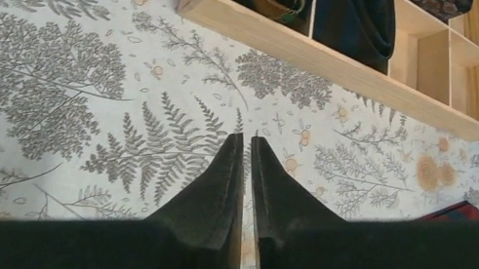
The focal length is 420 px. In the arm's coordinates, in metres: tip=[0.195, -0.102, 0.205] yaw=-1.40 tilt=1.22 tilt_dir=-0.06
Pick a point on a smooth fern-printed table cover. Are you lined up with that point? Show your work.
Smooth fern-printed table cover: pixel (45, 102)
Where the gripper would land if it went straight down: (111, 182)
Error right in the picture ~ -0.053 m
Error up in the picture ~ 0.054 m
Picture right, in the arm's axes = (cos(yaw), sin(yaw)) = (cos(-1.40), sin(-1.40)) = (0.170, -0.985)
Picture up, in the arm's axes = (-sin(yaw), cos(yaw)) = (0.985, 0.170)
Move = error right * picture right + error up * picture up = -0.053 * (0.170, -0.985) + 0.054 * (0.985, 0.170) = (0.044, 0.061) m
Goal = tip + move = (0.195, -0.102) + (0.044, 0.061) = (0.239, -0.041) m
Distance to move = sqrt(0.044**2 + 0.061**2) = 0.075 m
Lined up (within 0.02 m)? 0.075 >= 0.02, so no
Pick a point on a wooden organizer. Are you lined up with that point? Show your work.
Wooden organizer: pixel (438, 84)
Where the gripper would land if it went straight down: (111, 182)
Error right in the picture ~ 0.374 m
Error up in the picture ~ 0.130 m
Picture right, in the arm's axes = (cos(yaw), sin(yaw)) = (cos(-1.40), sin(-1.40)) = (0.170, -0.985)
Picture up, in the arm's axes = (-sin(yaw), cos(yaw)) = (0.985, 0.170)
Move = error right * picture right + error up * picture up = 0.374 * (0.170, -0.985) + 0.130 * (0.985, 0.170) = (0.192, -0.346) m
Goal = tip + move = (0.195, -0.102) + (0.192, -0.346) = (0.387, -0.448) m
Distance to move = sqrt(0.192**2 + (-0.346)**2) = 0.396 m
Lined up (within 0.02 m)? 0.396 >= 0.02, so no
